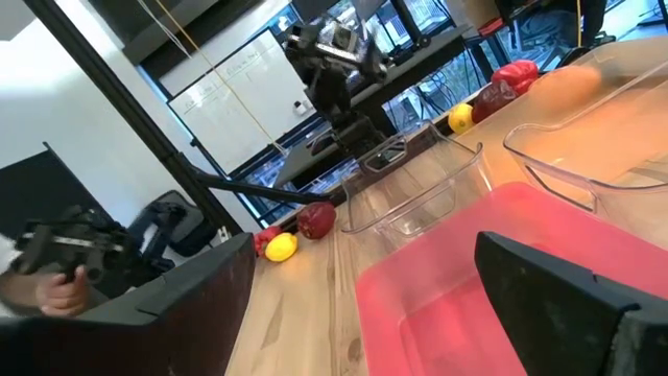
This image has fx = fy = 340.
How far into the scene is point (529, 26), counting from the camera? Answer: Approximately 3.00 m
How far into the scene is point (193, 269), counting from the camera? Answer: Approximately 0.08 m
How far into the scene is point (27, 134), counting from the camera? Answer: Approximately 2.39 m
How far into the scene is point (164, 327), counting from the camera? Answer: Approximately 0.06 m
How far into the scene is point (606, 165), counting from the camera? Answer: Approximately 0.36 m
How far into the scene is point (5, 179), counting from the camera? Answer: Approximately 1.74 m
